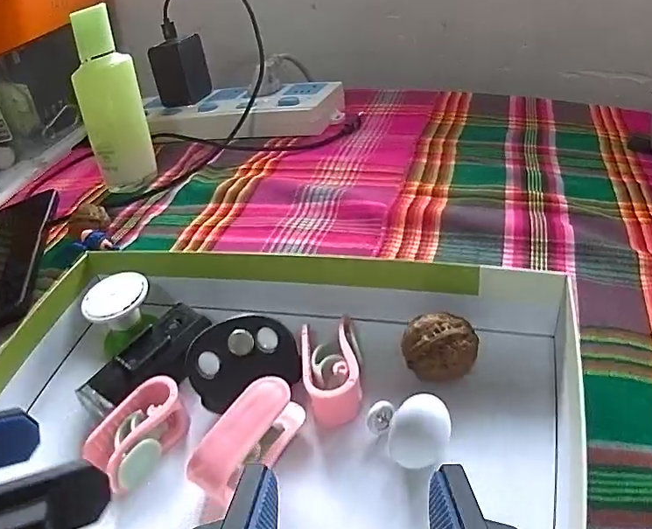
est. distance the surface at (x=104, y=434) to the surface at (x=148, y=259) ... 97 mm
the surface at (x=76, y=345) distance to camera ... 263 mm
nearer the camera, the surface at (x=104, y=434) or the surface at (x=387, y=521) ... the surface at (x=387, y=521)
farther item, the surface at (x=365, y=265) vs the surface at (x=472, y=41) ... the surface at (x=472, y=41)
